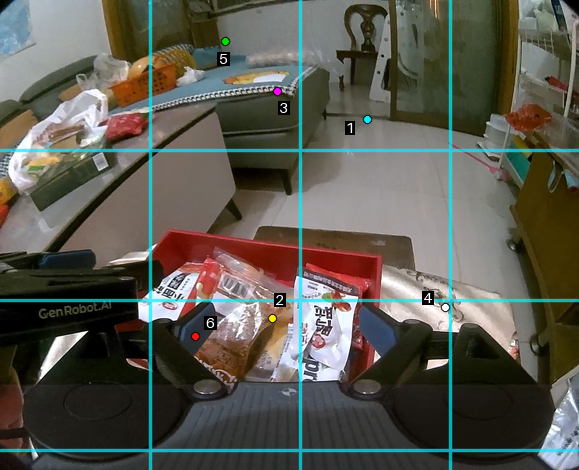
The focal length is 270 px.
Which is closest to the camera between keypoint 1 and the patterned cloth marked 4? The patterned cloth marked 4
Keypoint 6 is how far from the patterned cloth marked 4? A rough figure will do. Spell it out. Thirty-one centimetres
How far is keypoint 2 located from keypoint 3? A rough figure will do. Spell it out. Sixty-six centimetres
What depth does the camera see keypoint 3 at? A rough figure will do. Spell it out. Sixty-seven centimetres
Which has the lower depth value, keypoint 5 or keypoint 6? Keypoint 6
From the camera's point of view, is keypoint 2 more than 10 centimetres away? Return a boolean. True
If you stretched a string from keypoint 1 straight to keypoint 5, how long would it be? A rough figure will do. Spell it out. Two hundred twenty-four centimetres
